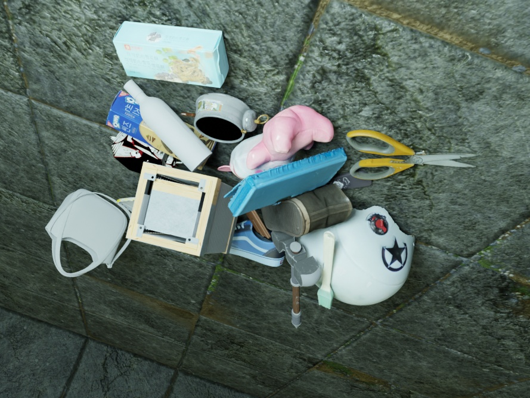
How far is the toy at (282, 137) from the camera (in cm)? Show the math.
Edges: (218, 170), (324, 116)
Actual size ≈ 21.0 cm
Apparent size = √((324 - 218)² + (170 - 116)²) = 119 px
Focal length ≈ 550 px
Distance = focal length · actual size / apparent size = 550 · 21.0 / 119 = 97.1 cm
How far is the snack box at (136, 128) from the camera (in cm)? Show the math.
Edges: (114, 99), (211, 151)
Actual size ≈ 21.2 cm
Apparent size = √((211 - 114)² + (151 - 99)²) = 110 px
Distance = focal length · actual size / apparent size = 550 · 21.2 / 110 = 106.0 cm
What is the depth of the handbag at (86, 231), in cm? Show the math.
Edges: (79, 188), (79, 276)
Actual size ≈ 22.5 cm
Apparent size = 276 - 188 = 88 px
Distance = focal length · actual size / apparent size = 550 · 22.5 / 88 = 140.6 cm
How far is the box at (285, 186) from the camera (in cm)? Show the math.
Edges: (224, 197), (346, 156)
Actual size ≈ 22.4 cm
Apparent size = √((346 - 224)² + (197 - 156)²) = 129 px
Distance = focal length · actual size / apparent size = 550 · 22.4 / 129 = 95.5 cm
